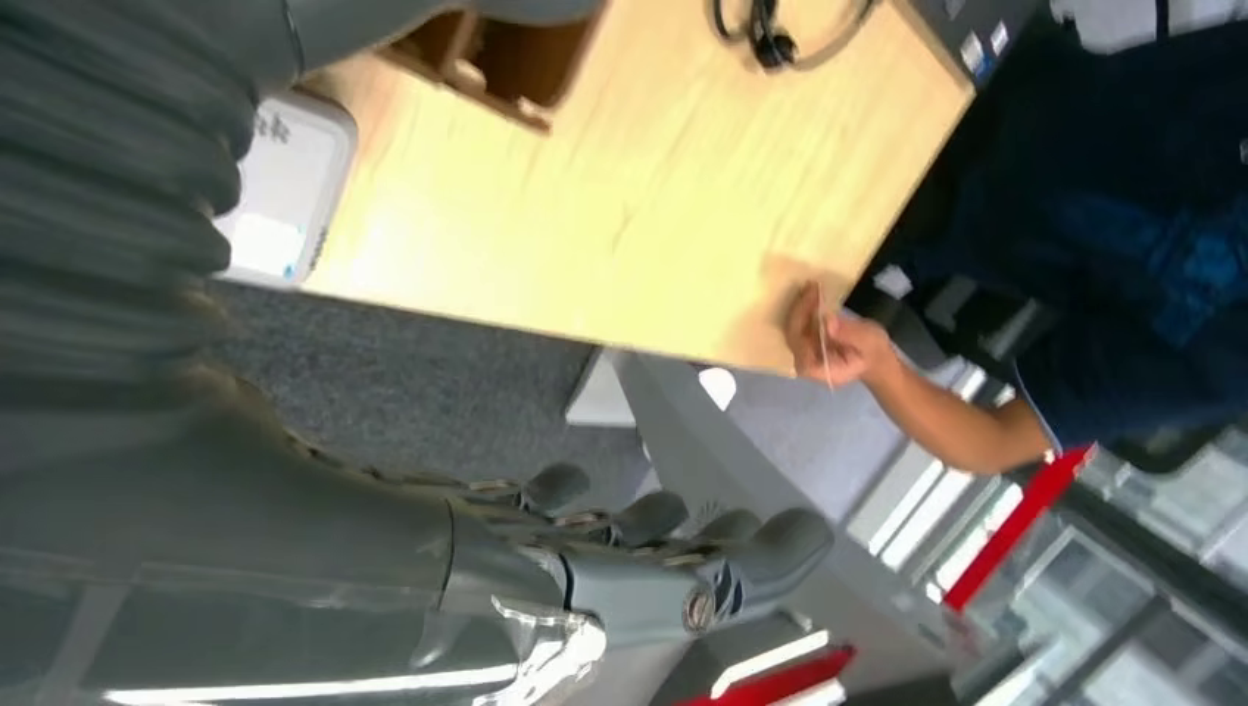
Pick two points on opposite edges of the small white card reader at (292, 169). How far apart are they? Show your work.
Actual size ≈ 8.3 cm
Endpoints: (251, 281), (320, 98)
Size in pixels = sqrt((320 - 251)^2 + (281 - 98)^2) = 196 px
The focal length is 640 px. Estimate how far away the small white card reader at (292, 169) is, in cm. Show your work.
Depth = focal length * actual size / size in pixels = 640 * 8.3 / 196 = 27.1 cm
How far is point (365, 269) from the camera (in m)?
0.331
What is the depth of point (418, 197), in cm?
32.6
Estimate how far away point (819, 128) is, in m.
0.451
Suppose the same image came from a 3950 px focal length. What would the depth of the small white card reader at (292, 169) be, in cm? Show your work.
Depth = focal length * actual size / size in pixels = 3950 * 8.3 / 196 = 167.3 cm
